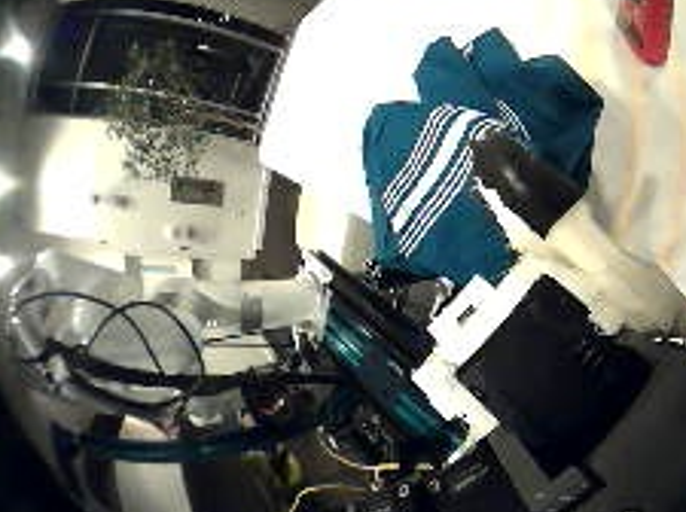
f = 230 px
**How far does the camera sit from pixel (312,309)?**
about 47.5 cm

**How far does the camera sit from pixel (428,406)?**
about 28.5 cm

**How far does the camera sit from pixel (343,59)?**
about 54.7 cm

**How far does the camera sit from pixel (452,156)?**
about 18.9 cm

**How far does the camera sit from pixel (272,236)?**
about 320.5 cm

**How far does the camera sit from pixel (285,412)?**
about 45.3 cm

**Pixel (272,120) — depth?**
about 110.2 cm

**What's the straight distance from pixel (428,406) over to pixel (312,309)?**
about 27.9 cm

